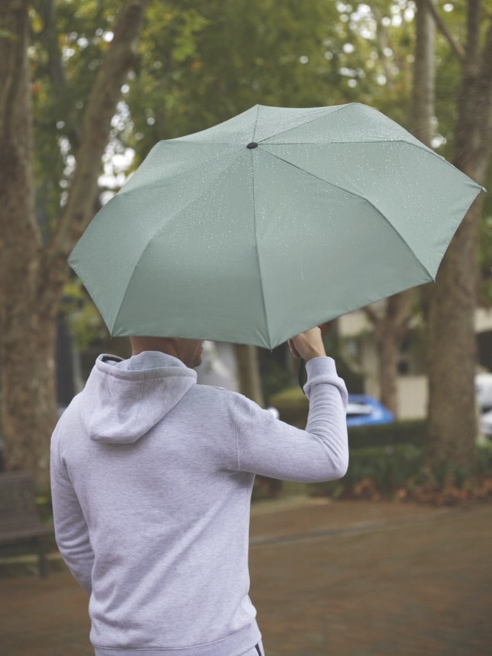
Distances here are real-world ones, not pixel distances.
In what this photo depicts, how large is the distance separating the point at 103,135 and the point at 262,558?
15.0ft

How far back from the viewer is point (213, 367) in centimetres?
1981

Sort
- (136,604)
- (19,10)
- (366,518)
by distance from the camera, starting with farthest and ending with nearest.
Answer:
(366,518), (19,10), (136,604)

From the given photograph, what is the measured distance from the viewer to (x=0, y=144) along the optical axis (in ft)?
35.6

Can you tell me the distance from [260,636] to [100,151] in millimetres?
8785

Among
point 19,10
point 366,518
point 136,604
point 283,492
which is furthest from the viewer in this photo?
point 283,492

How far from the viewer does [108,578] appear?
7.63 feet

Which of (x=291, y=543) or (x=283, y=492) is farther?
(x=283, y=492)

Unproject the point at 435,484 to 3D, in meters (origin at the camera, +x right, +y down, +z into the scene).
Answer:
(2.40, 1.98, 12.81)

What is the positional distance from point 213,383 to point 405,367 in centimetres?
2039

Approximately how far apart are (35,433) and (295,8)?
7849 mm

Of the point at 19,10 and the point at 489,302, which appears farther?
the point at 489,302

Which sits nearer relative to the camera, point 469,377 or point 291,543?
point 291,543

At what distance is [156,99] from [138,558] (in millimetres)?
12396

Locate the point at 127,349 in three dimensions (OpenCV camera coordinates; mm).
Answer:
(-1817, 323, 15453)

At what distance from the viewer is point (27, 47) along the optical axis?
35.4ft

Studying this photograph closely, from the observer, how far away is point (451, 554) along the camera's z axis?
9.32m

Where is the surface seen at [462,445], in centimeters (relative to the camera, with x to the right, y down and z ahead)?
(280, 152, 1307)

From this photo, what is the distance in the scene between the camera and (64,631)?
7176 mm

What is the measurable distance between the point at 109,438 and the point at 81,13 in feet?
50.8

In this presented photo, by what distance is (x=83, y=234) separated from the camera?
275cm

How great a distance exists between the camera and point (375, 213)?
2.50m

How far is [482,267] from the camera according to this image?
2159cm
